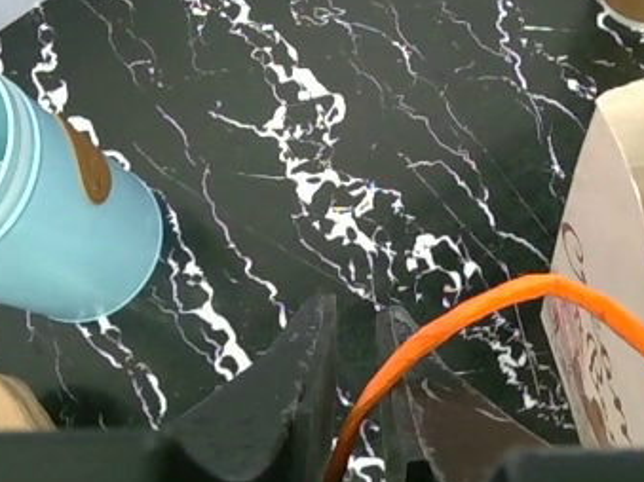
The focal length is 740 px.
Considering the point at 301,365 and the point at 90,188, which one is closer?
the point at 301,365

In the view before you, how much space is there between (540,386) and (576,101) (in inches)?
6.81

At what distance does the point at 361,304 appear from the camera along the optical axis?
1.439ft

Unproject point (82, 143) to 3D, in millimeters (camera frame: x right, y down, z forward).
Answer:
(-127, -52, 402)

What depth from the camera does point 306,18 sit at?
498mm

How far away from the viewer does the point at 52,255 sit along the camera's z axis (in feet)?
1.261

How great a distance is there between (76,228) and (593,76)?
1.023 ft

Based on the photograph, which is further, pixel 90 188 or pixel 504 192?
pixel 504 192

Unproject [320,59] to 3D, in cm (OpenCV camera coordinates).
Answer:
(-0.1, -12.0, 48.7)

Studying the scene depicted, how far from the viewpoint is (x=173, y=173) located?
48.9cm

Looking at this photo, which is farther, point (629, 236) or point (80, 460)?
point (629, 236)

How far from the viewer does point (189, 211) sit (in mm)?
480

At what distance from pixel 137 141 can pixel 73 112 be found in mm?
56

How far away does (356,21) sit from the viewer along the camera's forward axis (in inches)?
19.23

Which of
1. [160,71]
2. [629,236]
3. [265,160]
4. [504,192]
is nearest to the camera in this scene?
[629,236]

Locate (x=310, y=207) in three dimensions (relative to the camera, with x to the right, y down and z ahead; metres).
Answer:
(-0.006, -0.021, 0.462)

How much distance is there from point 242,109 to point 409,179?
123mm

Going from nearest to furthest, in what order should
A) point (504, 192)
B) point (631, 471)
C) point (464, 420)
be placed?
point (631, 471) → point (464, 420) → point (504, 192)

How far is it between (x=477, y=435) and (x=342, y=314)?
35.7 cm

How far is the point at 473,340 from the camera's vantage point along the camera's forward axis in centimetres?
41.8

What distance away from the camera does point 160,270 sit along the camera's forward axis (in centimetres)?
47.4

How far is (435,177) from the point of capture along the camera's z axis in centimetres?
44.8

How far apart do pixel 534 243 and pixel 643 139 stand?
24.7cm
